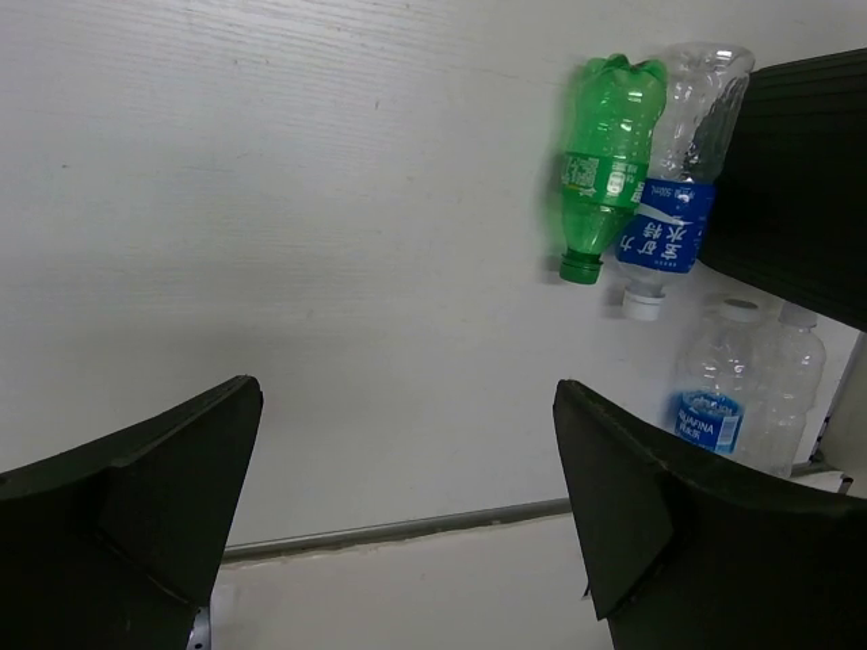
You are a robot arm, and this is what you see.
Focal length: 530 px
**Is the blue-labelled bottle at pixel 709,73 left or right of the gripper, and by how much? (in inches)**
right 8.2 in

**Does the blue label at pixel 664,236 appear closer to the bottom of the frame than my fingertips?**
nope

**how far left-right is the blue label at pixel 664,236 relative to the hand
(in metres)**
right 0.188 m

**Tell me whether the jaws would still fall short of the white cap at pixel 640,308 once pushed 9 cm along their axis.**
yep

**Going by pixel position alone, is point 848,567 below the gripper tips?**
yep

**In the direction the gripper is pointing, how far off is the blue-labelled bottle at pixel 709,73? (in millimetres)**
303 mm

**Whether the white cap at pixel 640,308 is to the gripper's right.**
yep

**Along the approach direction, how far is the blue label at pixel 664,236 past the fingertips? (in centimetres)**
23.1 cm

